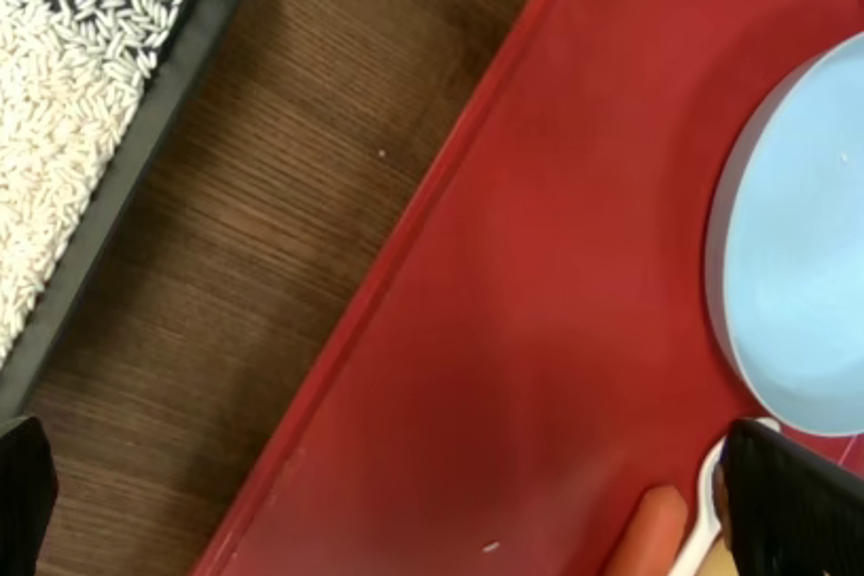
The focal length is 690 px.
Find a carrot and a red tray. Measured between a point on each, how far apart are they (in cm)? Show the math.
Carrot: pixel (655, 530), depth ≈ 28.7 cm
Red tray: pixel (524, 390), depth ≈ 27.1 cm
Offset across the image ≈ 8.7 cm
Depth offset = 28.7 − 27.1 = 1.6 cm
Distance = √(offset across the image² + depth offset²) = √(8.7² + 1.6²) = 8.8 cm
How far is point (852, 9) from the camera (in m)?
0.30
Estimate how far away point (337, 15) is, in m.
0.23
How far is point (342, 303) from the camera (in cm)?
24.1
